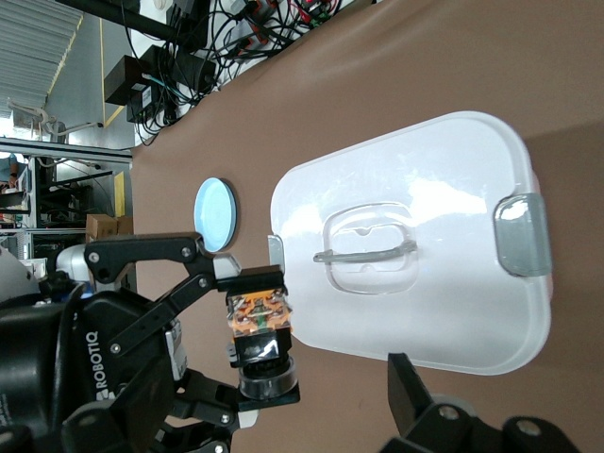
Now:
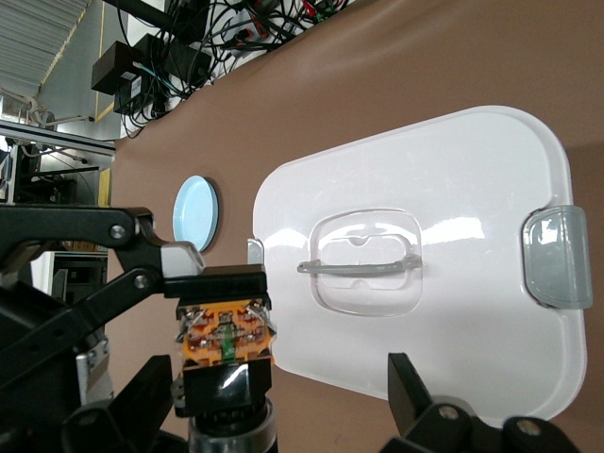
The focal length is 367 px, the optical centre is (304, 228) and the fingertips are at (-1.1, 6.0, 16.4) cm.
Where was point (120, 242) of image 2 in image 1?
[188, 259]
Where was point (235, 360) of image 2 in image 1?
[266, 329]
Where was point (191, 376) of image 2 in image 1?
[239, 341]
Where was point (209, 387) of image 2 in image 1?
[251, 348]
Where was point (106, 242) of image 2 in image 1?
[179, 259]
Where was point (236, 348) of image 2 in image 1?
[267, 321]
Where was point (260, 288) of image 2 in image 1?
[279, 281]
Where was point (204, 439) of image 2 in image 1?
[250, 381]
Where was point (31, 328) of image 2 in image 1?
[138, 316]
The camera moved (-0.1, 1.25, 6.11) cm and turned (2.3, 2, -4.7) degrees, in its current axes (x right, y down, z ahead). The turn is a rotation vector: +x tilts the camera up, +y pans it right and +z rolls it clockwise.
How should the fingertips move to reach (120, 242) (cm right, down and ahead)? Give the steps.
In image 1: (188, 259)
Lens distortion: small
With the camera's turn undone = (188, 259) rotated by (-2.3, -2, 4.7) degrees = (170, 264)
Shift in x = 170 - 120 = 50 px
Pixels from centre = 170 - 304 = -134 px
Depth = (focal length * move right - pixels from centre * move ahead) / shift = (367 * (-0.1) - (-134) * 6.11) / 50 = (-36.7 - (-818.74)) / 50 = 782.04 / 50 = 15.6 cm
Right of the camera = (x - centre x) * depth / focal length = (120 - 304) * 15.6 / 367 = -7.8 cm
Down from the camera = (y - centre y) * depth / focal length = (242 - 228) * 15.6 / 367 = 0.6 cm
From the fingertips = (right, down, depth) - fingertips = (-7.8, 0.6, 15.6) - (-1.1, 6.0, 16.4) = (-6.7, -5.4, -0.8) cm
Would closing now pinch that exact spot? no
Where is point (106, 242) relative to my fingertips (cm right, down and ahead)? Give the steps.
In image 1: (179, 259)
Lens distortion: small
With the camera's turn undone = (179, 259) rotated by (-2.3, -2, 4.7) degrees = (161, 263)
Shift in x = 161 - 106 = 55 px
Pixels from centre = 161 - 304 = -143 px
Depth = (focal length * move right - pixels from centre * move ahead) / shift = (367 * (-0.1) - (-143) * 6.11) / 55 = (-36.7 - (-873.73)) / 55 = 837.03 / 55 = 15.2 cm
Right of the camera = (x - centre x) * depth / focal length = (106 - 304) * 15.2 / 367 = -8.2 cm
Down from the camera = (y - centre y) * depth / focal length = (242 - 228) * 15.2 / 367 = 0.6 cm
From the fingertips = (right, down, depth) - fingertips = (-8.2, 0.6, 15.2) - (-1.1, 6.0, 16.4) = (-7.1, -5.4, -1.2) cm
Would closing now pinch that exact spot? no
